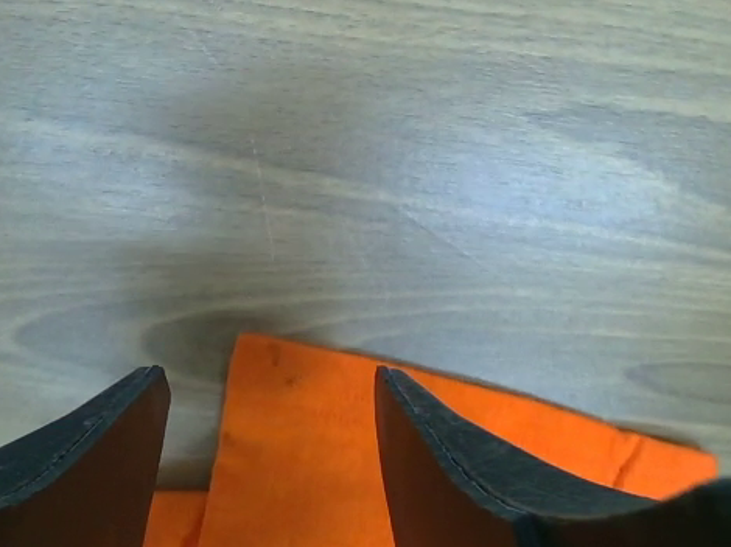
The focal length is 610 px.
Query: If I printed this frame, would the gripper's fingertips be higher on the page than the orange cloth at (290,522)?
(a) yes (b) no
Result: a
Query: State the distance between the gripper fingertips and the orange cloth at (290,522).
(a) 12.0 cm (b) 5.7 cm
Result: b
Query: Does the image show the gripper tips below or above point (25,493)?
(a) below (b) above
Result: b
